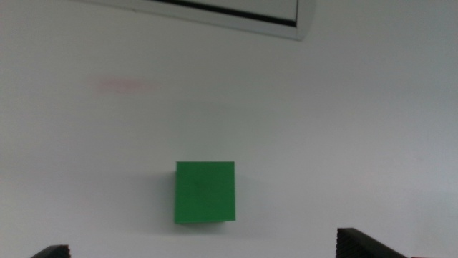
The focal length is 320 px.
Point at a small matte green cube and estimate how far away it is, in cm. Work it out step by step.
Position in the image: (205, 178)
Edge pixels: (205, 162), (205, 222)
Apparent size = 222 − 162 = 60 px
Actual size ≈ 4.7 cm
Distance = focal length × actual size ÷ apparent size = 320 × 4.7 ÷ 60 = 25.1 cm
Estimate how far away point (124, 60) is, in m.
0.342
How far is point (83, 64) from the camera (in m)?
0.335
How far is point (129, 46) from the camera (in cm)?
34.6
